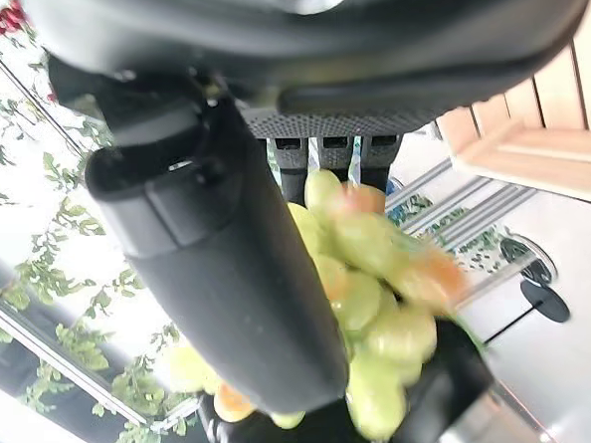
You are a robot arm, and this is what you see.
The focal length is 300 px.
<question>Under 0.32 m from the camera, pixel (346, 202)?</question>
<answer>Yes.</answer>
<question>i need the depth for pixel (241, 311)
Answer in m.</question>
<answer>0.062 m.</answer>
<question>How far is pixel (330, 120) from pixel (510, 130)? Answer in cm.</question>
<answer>53.8 cm.</answer>
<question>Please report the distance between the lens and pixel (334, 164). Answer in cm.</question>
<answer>14.8 cm.</answer>
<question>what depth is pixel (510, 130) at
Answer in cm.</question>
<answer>48.5 cm.</answer>
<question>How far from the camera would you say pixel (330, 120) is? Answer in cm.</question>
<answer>8.3 cm.</answer>
